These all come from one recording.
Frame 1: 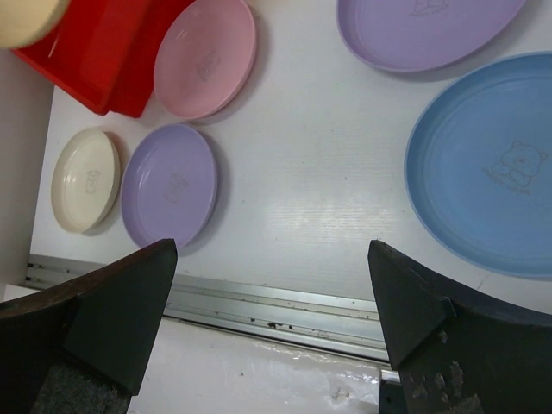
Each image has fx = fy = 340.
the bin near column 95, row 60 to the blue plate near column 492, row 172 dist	73.9 centimeters
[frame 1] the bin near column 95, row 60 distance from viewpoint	68.6 centimeters
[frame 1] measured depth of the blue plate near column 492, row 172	32.0 centimeters
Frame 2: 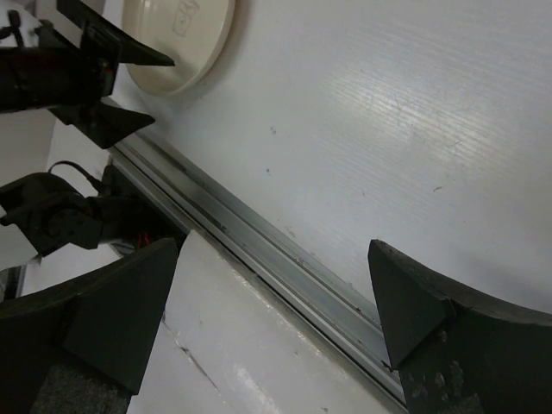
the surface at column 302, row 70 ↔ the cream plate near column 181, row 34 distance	18.8 centimeters
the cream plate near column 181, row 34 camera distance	40.8 centimeters
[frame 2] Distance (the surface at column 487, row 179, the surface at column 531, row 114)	4.8 centimeters
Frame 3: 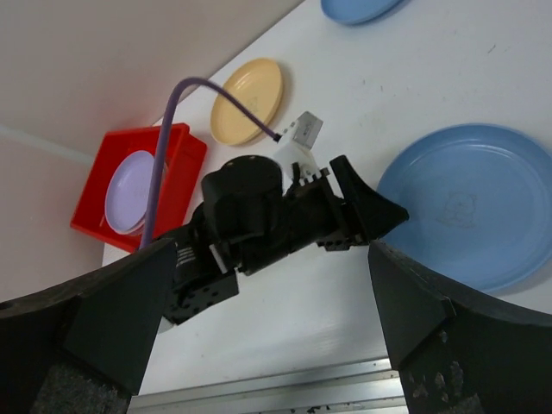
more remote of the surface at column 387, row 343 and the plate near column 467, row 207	The plate near column 467, row 207
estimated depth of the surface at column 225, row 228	28.6 centimeters
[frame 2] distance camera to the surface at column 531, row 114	21.7 centimeters
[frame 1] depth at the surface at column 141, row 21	50.1 centimeters
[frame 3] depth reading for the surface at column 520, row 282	33.8 centimeters
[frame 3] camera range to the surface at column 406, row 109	47.9 centimeters
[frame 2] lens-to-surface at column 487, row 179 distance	23.3 centimeters
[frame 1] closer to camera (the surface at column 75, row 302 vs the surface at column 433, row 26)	The surface at column 75, row 302
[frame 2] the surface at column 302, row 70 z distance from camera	31.5 centimeters
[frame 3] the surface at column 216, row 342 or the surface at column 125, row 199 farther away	The surface at column 125, row 199
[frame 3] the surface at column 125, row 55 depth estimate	78.6 centimeters
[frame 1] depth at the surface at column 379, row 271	13.2 centimeters
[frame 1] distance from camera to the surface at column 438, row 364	8.2 centimeters
